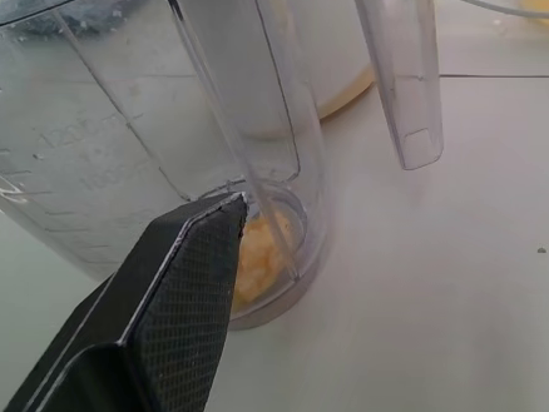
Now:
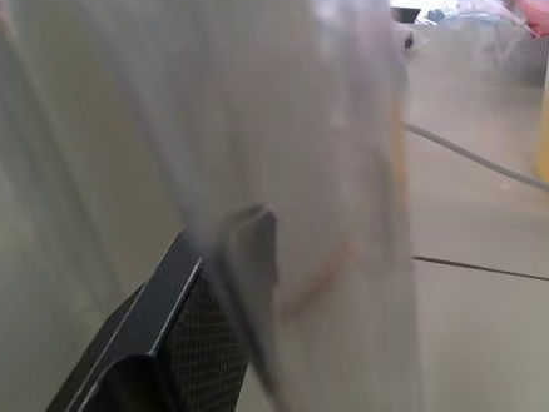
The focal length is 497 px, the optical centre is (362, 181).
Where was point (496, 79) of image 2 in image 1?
out of view
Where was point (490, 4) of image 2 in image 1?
out of view
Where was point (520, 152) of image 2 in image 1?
out of view
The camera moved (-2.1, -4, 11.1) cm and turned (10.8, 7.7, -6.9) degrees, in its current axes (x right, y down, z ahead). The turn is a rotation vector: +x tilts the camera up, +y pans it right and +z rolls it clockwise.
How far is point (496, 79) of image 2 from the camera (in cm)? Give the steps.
In image 1: out of view, so can't triangulate
Depth ≈ 39.8 cm
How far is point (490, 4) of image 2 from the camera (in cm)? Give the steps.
In image 1: out of view, so can't triangulate
Depth ≈ 37.5 cm
